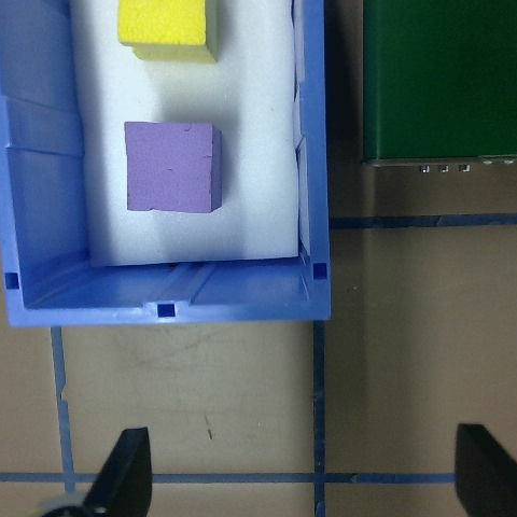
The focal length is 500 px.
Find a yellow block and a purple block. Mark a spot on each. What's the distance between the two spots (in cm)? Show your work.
Yellow block: at (163, 28), depth ≈ 29.3 cm
Purple block: at (172, 165), depth ≈ 30.4 cm
Gap across the image ≈ 7.9 cm
Depth gap = 30.4 - 29.3 = 1.1 cm
Distance = √(gap across the image² + depth gap²) = √(7.9² + 1.1²) = 8.0 cm
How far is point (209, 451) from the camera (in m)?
0.428
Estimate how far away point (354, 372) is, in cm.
40.8
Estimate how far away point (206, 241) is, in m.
0.369
